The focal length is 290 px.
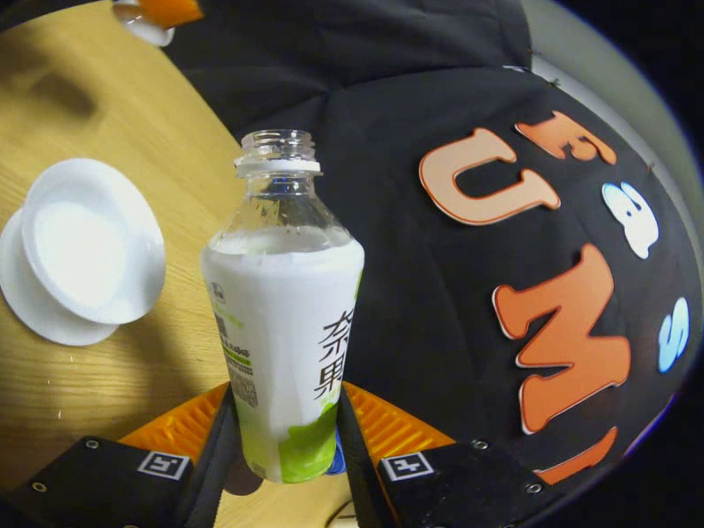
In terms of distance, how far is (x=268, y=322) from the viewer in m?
0.078

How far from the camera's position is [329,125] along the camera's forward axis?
690 millimetres

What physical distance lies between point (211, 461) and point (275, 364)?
0.047m

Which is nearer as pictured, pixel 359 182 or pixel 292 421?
pixel 292 421

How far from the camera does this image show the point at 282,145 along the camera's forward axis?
0.088 meters

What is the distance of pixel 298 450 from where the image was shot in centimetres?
10.4

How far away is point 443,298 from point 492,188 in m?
0.290

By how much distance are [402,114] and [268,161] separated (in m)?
0.729

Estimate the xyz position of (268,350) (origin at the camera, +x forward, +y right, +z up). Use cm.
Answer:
(8.3, -2.5, -3.1)

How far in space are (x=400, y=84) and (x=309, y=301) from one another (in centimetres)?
90.3

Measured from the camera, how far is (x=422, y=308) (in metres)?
0.497

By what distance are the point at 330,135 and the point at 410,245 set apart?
0.404 meters

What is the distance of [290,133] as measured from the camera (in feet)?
0.291

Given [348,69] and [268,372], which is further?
[348,69]

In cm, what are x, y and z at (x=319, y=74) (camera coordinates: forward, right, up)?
(64.2, -5.2, 61.4)

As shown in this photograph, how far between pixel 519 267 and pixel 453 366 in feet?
0.770

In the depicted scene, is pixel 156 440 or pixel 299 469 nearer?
pixel 156 440

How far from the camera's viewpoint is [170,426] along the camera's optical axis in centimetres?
7.8

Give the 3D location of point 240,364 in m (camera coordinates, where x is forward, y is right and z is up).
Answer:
(0.089, -0.038, -0.041)

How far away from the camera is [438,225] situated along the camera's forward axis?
1.782 feet

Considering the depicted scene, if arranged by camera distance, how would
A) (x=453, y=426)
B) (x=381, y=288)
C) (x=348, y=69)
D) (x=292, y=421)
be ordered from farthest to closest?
(x=348, y=69) > (x=381, y=288) > (x=453, y=426) > (x=292, y=421)

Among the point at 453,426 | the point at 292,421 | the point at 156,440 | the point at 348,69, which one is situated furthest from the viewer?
the point at 348,69

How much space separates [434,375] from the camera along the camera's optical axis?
0.443 m
